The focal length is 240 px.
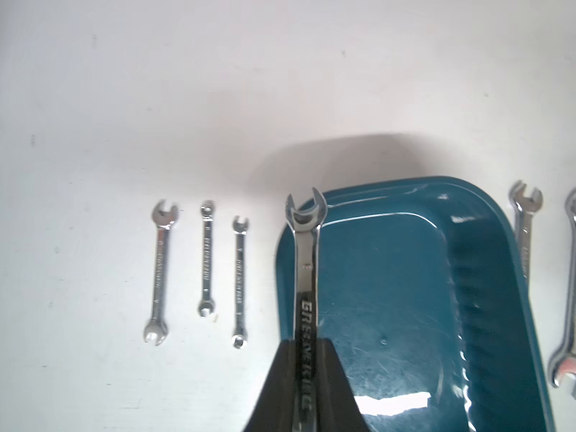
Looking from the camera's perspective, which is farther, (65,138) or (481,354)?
(65,138)

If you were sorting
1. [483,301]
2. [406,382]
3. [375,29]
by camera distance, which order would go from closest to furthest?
[483,301], [406,382], [375,29]

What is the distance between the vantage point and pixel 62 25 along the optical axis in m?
0.27

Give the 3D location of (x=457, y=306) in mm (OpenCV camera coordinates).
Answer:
(154, 77, 208)

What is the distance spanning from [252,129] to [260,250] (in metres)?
0.11

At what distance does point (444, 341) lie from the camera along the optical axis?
0.21m

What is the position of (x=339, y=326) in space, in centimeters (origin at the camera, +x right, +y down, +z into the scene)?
(4.7, 9.3, 21.6)

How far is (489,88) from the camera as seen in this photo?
223 millimetres

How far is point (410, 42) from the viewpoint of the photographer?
0.771 feet

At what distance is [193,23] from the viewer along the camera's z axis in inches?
10.23

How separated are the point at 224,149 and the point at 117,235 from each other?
12.9cm

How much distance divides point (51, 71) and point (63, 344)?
257mm

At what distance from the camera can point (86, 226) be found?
0.25 metres

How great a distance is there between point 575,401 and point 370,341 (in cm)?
18.6

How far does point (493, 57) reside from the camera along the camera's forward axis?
225 millimetres

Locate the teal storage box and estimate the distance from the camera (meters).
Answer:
[489,209], 0.168 meters

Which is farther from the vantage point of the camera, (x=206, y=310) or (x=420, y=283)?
(x=206, y=310)

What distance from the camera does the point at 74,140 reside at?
26.1 cm
